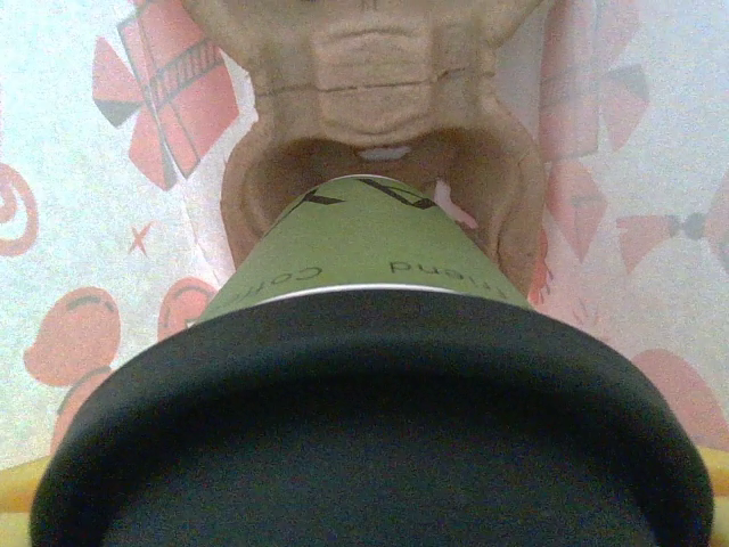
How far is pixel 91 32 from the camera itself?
16.7 cm

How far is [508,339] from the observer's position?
0.056 m

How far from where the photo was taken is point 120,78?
0.570ft

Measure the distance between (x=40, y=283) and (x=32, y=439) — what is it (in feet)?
0.373

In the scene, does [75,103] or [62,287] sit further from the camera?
[62,287]

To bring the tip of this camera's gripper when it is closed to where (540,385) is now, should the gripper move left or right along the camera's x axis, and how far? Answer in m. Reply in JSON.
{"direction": "right", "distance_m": 0.021}

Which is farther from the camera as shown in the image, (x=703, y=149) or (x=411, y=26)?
(x=703, y=149)

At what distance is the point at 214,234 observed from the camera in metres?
0.204

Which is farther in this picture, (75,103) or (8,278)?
(8,278)

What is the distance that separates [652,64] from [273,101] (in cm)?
14.5

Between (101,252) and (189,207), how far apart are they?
5.5 centimetres

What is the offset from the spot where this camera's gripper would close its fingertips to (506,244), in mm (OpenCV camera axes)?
(49, -46, 69)

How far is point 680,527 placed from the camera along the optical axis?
2.87 inches

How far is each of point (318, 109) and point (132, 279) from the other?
0.470 feet

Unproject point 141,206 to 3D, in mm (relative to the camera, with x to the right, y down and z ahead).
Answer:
(-103, -30, 201)

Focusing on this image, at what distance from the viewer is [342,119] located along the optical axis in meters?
0.139

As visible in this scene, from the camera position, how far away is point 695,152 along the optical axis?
0.608ft

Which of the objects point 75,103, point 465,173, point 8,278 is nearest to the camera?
point 465,173

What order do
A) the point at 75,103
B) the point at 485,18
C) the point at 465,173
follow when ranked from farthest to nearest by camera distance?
the point at 75,103 > the point at 465,173 > the point at 485,18

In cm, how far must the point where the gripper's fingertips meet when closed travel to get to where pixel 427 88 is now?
10.2

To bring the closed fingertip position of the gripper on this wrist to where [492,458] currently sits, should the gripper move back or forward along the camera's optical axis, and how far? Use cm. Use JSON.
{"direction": "back", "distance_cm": 3.7}

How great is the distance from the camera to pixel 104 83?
6.89 inches

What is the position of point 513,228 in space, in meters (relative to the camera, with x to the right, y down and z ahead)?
(0.052, -0.016, 0.159)

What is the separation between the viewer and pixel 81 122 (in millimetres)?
183

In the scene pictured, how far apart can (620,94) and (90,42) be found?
20.7 cm

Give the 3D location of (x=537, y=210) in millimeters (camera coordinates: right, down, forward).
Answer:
(59, -22, 155)

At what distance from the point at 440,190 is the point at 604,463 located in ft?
0.380
